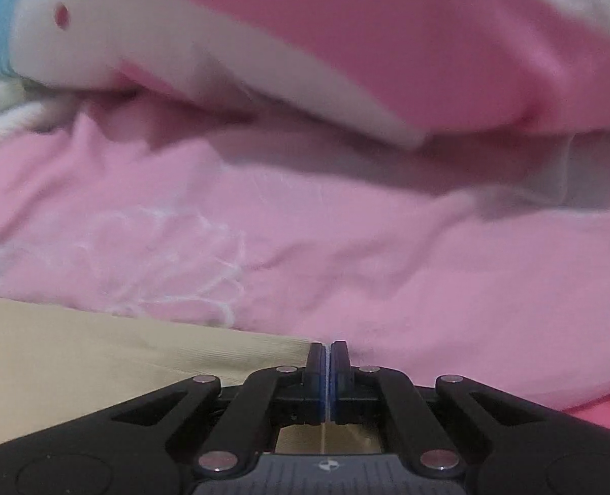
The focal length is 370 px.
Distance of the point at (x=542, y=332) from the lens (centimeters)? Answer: 15.8 cm.
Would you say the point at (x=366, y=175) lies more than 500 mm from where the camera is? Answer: No.
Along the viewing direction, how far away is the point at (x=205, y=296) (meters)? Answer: 0.168 m.
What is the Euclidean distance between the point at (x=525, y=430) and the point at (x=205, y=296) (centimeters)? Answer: 14.1 cm.
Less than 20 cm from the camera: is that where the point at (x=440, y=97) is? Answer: Yes.
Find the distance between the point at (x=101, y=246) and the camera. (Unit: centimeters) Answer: 18.5 cm.
